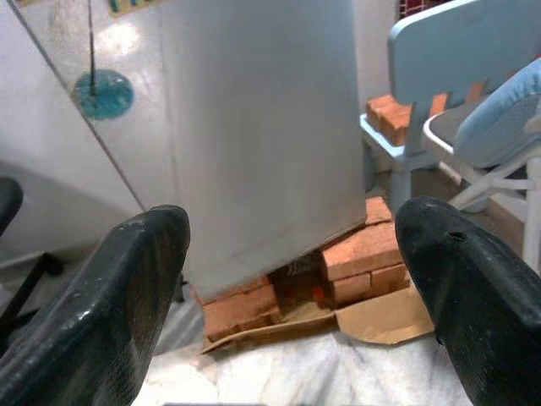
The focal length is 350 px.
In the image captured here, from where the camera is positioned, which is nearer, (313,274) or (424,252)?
(424,252)

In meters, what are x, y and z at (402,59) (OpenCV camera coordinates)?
(0.259, -0.287, 0.686)

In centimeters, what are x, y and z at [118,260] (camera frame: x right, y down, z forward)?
(-3.0, 1.1, 6.5)

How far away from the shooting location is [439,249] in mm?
77

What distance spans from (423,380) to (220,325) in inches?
19.75

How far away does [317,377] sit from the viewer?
81.6cm

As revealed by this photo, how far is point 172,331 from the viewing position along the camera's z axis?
1.002 meters

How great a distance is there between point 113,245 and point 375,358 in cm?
88.0

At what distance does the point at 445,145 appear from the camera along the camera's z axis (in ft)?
2.320

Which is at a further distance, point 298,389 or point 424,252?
point 298,389

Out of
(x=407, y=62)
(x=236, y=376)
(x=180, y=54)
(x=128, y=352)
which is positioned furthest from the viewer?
(x=236, y=376)

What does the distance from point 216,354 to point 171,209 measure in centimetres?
91.5

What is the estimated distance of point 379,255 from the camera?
2.696 ft

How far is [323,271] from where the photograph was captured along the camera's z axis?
90.7cm

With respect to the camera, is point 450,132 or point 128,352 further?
point 450,132

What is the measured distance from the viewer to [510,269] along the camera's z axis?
0.063m

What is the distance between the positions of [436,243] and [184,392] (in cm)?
94.3

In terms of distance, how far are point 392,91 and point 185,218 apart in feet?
2.452

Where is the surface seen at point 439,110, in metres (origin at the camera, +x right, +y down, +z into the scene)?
(0.400, -0.222, 0.824)

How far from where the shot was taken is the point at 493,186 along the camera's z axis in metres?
0.600

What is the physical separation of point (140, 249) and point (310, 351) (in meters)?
0.882

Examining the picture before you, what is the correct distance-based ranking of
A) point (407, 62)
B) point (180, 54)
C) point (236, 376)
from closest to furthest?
point (180, 54)
point (407, 62)
point (236, 376)

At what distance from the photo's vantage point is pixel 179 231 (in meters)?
0.095
